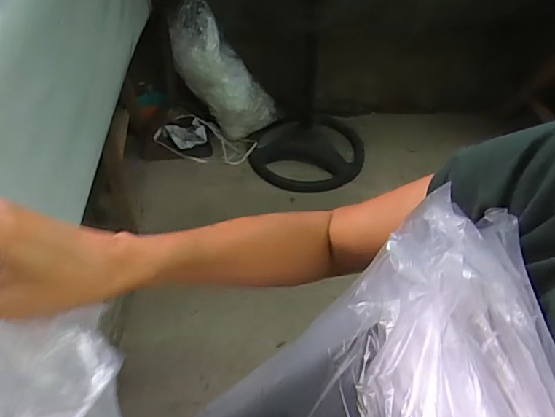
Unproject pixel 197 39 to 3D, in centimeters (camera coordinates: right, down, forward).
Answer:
(-26.7, -55.9, 149.8)

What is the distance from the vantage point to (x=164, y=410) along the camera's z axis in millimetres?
1029

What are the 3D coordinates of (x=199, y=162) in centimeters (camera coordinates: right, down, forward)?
(-28.4, -16.8, 164.1)

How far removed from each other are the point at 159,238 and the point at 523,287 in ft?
0.743

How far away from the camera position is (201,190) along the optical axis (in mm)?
1550

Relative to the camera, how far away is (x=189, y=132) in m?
1.662

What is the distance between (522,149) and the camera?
0.819ft

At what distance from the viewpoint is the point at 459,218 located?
0.224m

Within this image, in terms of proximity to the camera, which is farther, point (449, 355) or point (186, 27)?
point (186, 27)

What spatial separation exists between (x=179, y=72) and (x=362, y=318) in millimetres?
1525

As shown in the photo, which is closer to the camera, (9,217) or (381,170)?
(9,217)

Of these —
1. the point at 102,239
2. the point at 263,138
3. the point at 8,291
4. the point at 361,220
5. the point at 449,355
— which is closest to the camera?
the point at 449,355

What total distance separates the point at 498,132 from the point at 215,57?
3.877 ft

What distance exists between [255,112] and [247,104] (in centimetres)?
4.2

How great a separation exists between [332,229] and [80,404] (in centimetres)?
24.4

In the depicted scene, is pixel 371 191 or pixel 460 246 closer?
pixel 460 246

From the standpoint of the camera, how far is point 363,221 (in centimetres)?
37.8

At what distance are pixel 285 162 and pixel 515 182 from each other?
1.399 metres

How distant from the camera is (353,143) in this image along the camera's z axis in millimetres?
1726

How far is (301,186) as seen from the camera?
1582 millimetres

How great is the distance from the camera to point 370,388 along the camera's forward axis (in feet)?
0.693

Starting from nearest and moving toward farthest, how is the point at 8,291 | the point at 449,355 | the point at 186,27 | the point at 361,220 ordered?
the point at 449,355 → the point at 8,291 → the point at 361,220 → the point at 186,27

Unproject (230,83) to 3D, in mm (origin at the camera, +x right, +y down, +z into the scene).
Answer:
(-165, -438, 1585)
